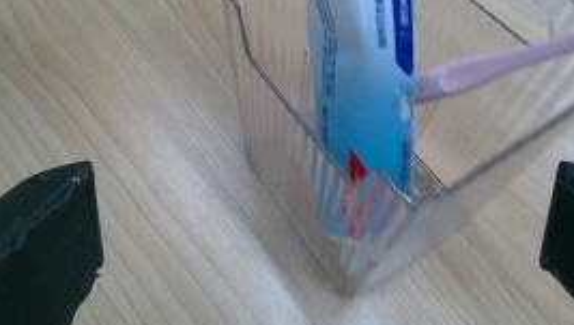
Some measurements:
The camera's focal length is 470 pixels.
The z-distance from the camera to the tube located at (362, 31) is 16.1cm.
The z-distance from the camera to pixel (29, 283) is 6.6cm.
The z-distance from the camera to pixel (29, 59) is 28.1cm.
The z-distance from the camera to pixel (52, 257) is 7.2cm.
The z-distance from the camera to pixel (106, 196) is 23.5cm.
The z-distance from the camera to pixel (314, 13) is 17.6cm.
